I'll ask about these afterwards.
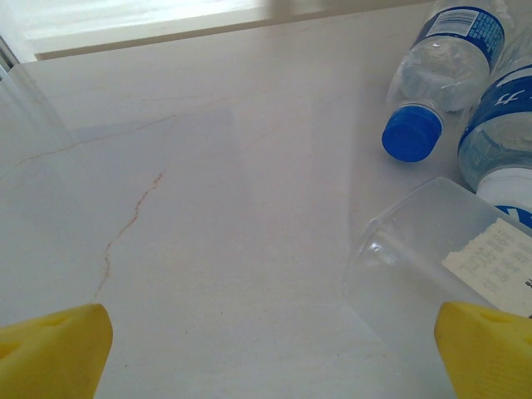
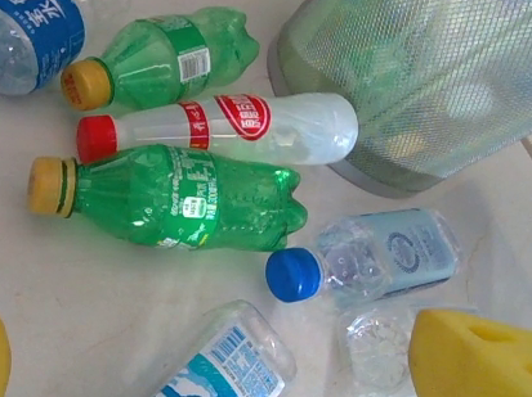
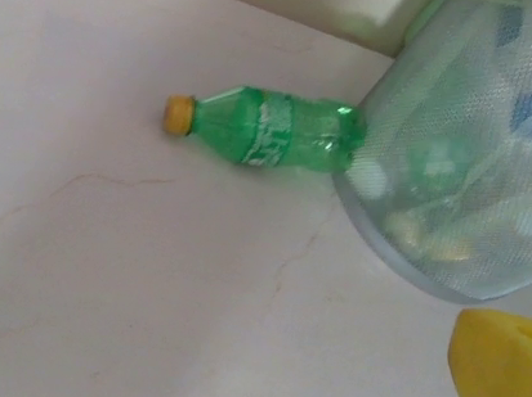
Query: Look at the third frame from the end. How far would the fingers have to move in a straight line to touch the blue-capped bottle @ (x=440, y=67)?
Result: roughly 0.183 metres
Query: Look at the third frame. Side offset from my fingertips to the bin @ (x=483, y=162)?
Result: 0.187 metres to the right
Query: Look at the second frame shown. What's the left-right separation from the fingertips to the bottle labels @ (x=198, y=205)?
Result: 0.004 metres to the left
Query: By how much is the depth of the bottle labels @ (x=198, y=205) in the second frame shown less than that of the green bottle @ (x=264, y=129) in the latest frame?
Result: 0.108 metres
